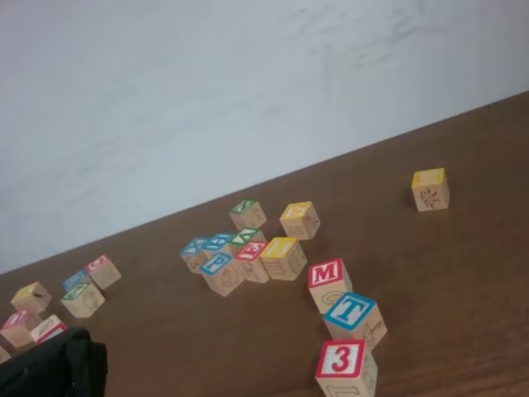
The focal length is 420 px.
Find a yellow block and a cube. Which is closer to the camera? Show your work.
Yellow block: pixel (427, 177), depth ≈ 42.5 cm
Cube: pixel (352, 318), depth ≈ 29.9 cm
Compare the depths: 29.9 < 42.5
Closer to the camera: cube
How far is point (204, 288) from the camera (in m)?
0.460
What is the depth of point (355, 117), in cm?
60.6
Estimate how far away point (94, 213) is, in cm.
68.6
